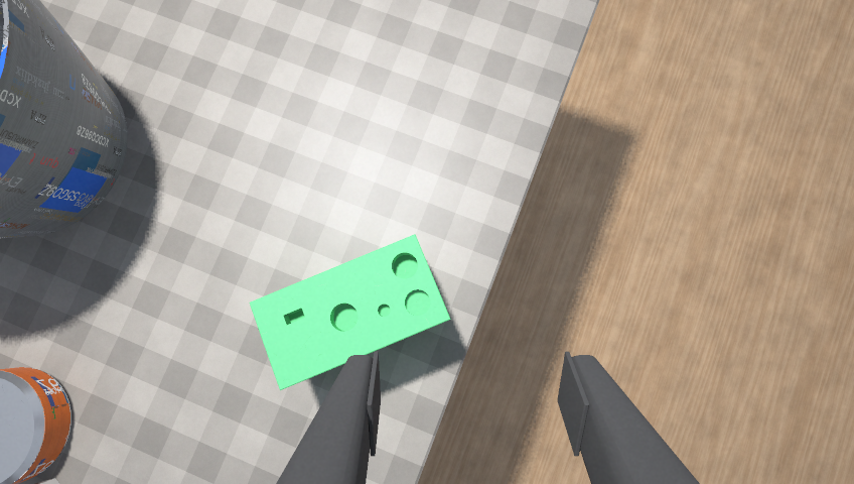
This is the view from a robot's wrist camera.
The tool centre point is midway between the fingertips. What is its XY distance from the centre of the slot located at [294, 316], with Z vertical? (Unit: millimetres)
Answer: 102
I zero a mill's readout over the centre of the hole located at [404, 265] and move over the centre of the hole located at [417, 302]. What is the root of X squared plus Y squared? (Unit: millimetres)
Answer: 25
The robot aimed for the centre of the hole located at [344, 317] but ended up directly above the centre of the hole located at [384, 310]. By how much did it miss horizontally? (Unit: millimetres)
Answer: 26
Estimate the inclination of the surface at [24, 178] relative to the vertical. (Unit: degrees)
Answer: 11
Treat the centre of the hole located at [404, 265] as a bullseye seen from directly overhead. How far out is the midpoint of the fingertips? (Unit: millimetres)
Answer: 57
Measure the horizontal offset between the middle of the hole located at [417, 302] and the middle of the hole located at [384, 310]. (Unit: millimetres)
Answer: 22
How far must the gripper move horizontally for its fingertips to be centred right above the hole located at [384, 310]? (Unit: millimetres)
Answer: 48
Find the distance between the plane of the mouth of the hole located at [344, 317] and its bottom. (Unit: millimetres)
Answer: 10
